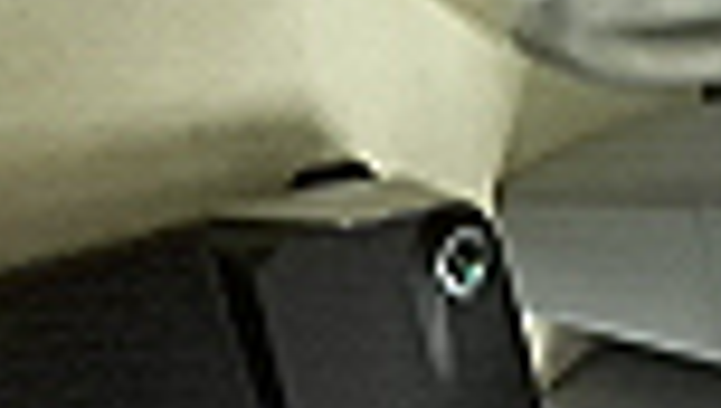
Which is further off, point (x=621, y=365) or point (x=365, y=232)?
point (x=621, y=365)

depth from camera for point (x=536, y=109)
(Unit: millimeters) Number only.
1173

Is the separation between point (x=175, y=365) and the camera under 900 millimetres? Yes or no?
yes

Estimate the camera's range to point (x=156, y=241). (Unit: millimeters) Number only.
675

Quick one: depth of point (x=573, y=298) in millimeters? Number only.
1059

